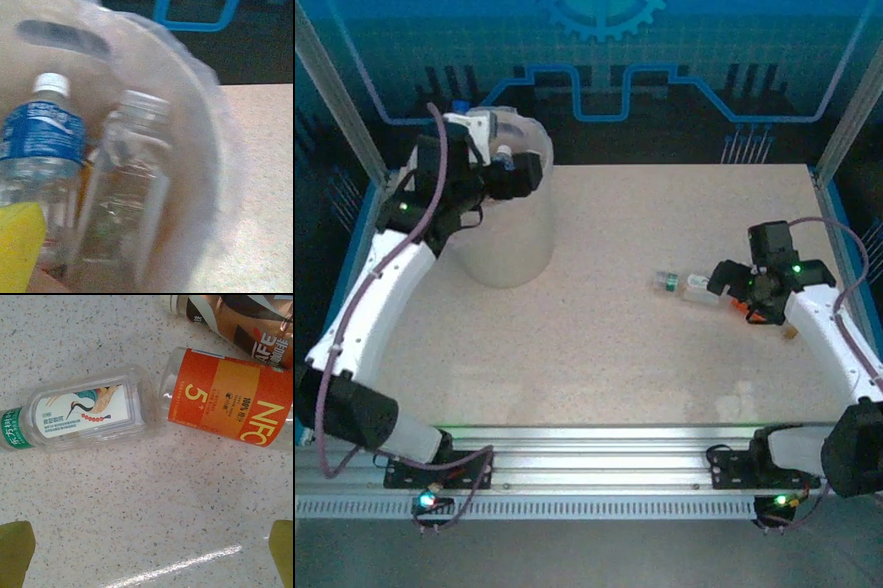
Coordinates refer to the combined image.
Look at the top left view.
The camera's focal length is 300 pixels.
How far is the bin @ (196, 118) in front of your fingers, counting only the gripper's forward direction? Approximately 4.6 inches
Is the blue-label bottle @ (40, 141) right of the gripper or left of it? Left
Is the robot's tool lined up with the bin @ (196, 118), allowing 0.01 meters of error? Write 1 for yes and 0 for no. 0
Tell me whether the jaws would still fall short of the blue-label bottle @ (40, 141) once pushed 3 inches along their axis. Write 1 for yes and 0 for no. 1
